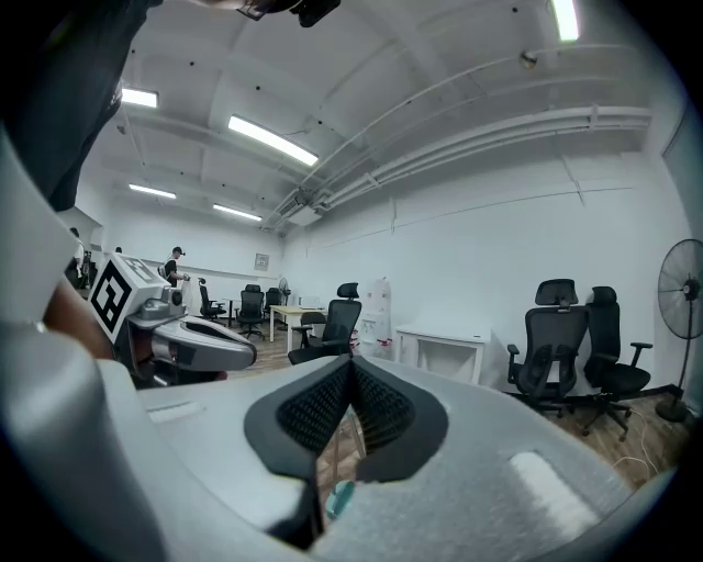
What is the distance between the camera and the surface at 382,233 (metres)? Just the number.
2.48

Looking at this photo, what's the depth of the surface at 263,137 (metres)? Just the number.
1.40

checking depth order, the surface at 267,327 or the surface at 286,244 nearer the camera?
surface at 267,327

